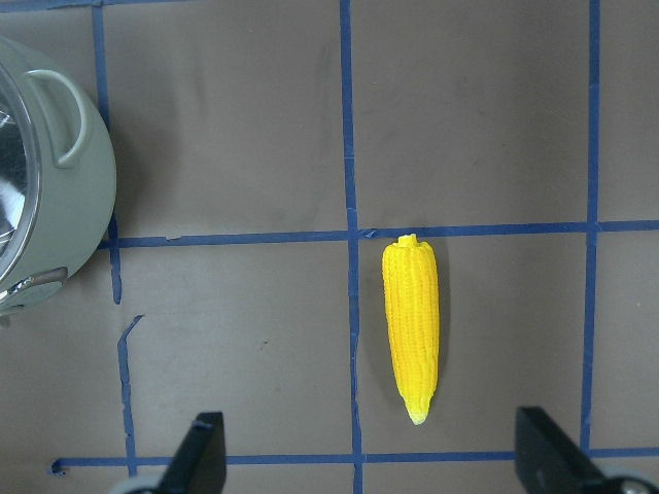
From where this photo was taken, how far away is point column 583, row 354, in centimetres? About 47.2 centimetres from the camera.
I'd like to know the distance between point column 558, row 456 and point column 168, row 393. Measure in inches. I'd say 17.6 inches.
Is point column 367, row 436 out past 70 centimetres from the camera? no
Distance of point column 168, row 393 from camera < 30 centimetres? no
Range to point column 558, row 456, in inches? 4.6 inches.
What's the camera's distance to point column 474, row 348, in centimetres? Looks like 47.5 centimetres.
